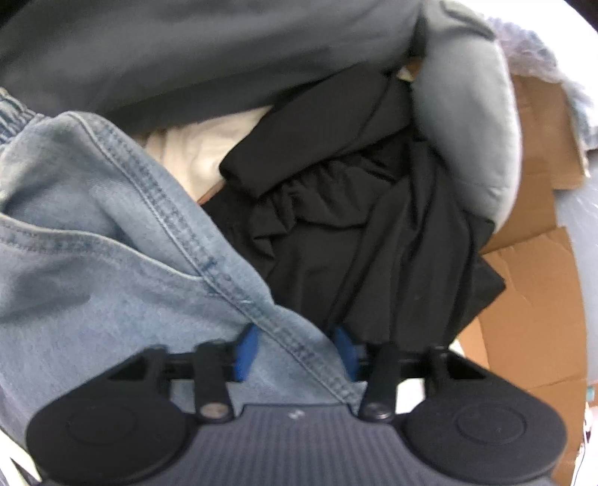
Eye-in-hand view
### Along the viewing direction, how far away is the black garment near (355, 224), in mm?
Looks like 174 mm.

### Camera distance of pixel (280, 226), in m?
Around 0.16 m.

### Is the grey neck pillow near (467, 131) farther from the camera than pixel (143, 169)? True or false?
True

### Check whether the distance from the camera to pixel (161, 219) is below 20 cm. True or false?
True

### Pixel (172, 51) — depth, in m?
About 0.08 m from the camera.

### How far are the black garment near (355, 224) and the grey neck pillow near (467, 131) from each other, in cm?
Roughly 10 cm.

